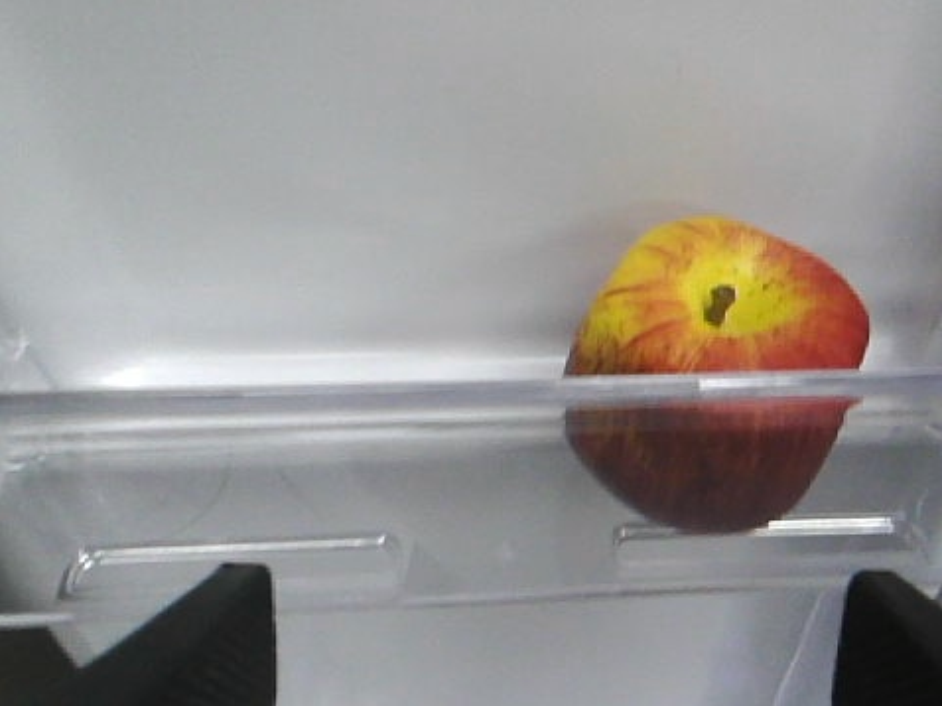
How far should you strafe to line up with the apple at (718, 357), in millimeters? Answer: 33 mm to the right
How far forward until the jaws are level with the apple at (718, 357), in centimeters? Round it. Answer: 9 cm
